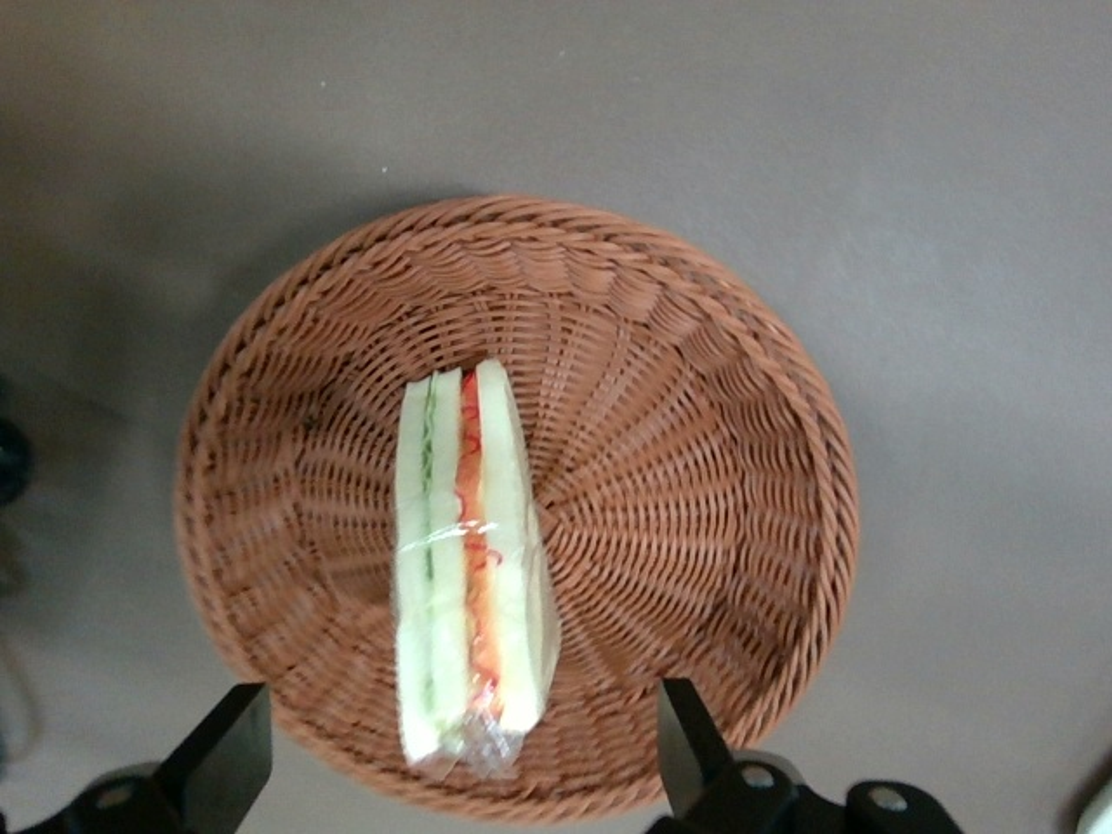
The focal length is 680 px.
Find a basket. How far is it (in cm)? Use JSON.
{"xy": [697, 487], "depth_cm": 32.4}
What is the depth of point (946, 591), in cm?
34.7
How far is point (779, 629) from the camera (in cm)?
30.7
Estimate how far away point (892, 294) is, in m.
0.31
